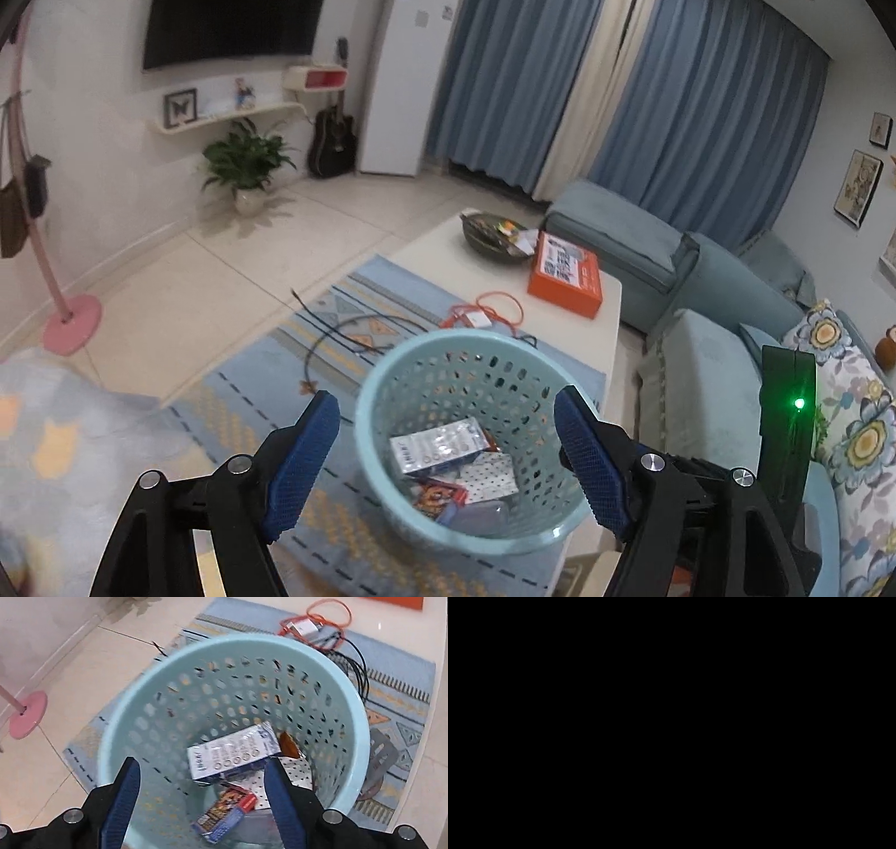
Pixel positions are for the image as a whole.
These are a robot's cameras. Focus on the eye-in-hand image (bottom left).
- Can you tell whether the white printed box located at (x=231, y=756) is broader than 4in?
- Nope
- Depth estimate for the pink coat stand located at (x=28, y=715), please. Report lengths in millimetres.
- 1460mm from the camera.
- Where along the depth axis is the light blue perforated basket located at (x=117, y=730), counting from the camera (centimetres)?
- Roughly 29.3cm.
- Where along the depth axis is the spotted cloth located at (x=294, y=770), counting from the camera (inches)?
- Maybe 14.5in.
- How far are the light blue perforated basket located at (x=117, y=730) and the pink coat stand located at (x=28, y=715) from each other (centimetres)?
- Around 155.7cm.
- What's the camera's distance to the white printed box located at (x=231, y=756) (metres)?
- It's about 0.375m away.
